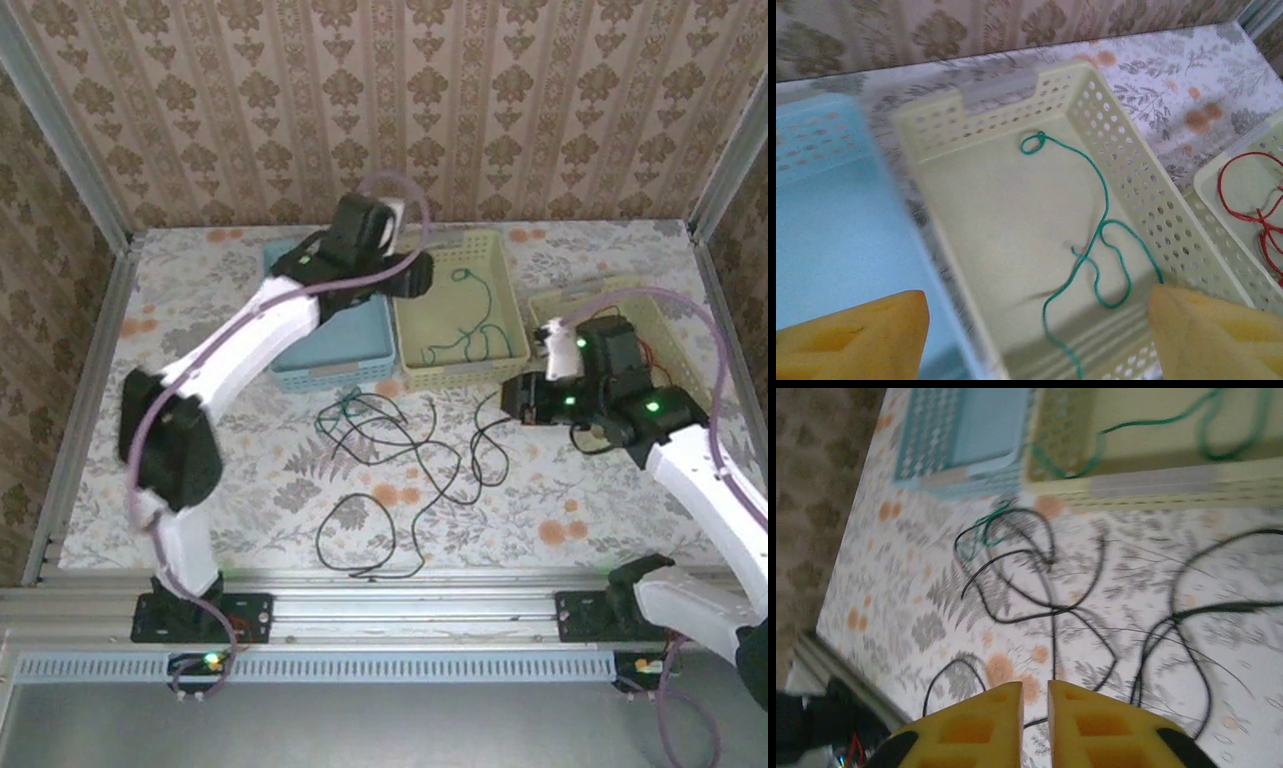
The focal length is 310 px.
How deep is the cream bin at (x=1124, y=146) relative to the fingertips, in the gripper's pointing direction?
0.24m
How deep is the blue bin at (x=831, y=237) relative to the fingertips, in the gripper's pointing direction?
0.17m
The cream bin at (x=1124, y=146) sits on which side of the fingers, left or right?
right
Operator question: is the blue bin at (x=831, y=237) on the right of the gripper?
nope
